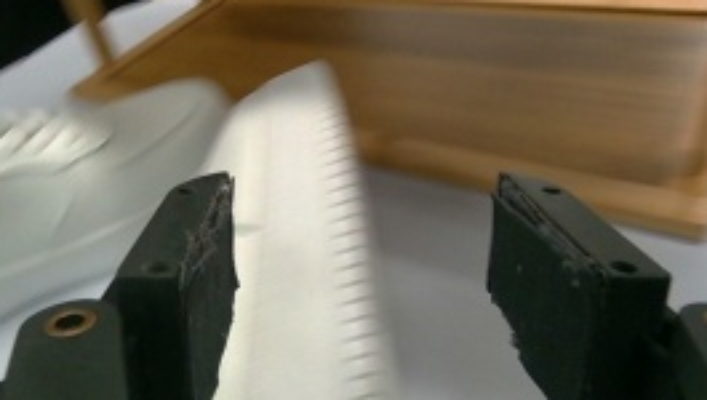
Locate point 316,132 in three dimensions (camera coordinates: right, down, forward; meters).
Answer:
(-0.013, -0.023, 0.192)

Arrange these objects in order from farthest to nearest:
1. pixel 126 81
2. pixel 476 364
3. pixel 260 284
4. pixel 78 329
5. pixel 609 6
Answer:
1. pixel 126 81
2. pixel 609 6
3. pixel 476 364
4. pixel 260 284
5. pixel 78 329

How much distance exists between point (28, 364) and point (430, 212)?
25.8 cm

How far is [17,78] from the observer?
53.3 cm

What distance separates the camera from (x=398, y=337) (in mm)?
252

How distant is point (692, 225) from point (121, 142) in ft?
0.896

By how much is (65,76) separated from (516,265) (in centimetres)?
53.3

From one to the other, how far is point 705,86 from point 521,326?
0.310m

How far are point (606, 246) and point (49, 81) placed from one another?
0.552 meters

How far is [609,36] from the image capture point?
15.63 inches

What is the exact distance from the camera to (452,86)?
0.385m

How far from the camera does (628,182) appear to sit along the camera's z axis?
0.945 ft

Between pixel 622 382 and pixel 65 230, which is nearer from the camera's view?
pixel 622 382

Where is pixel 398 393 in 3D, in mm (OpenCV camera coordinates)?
(18, 76, 233)

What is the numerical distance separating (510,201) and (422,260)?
0.190m

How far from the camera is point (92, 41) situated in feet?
1.596

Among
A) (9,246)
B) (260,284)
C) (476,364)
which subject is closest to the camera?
(260,284)

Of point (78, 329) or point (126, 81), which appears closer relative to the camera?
point (78, 329)

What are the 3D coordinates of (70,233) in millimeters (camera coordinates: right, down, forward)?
(-144, 17, 286)

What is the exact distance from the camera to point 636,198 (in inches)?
10.93

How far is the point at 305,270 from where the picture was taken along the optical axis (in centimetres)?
16.2

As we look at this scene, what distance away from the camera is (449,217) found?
11.84 inches

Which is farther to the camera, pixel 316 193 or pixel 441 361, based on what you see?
pixel 441 361
